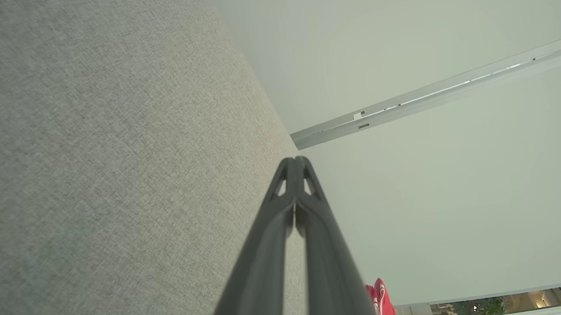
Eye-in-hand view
| the spot at (x=312, y=59) z distance from camera | 0.675 meters |
| the spot at (x=394, y=235) depth from viewpoint | 1.013 meters |
| the spot at (x=227, y=118) camera range | 0.267 meters |
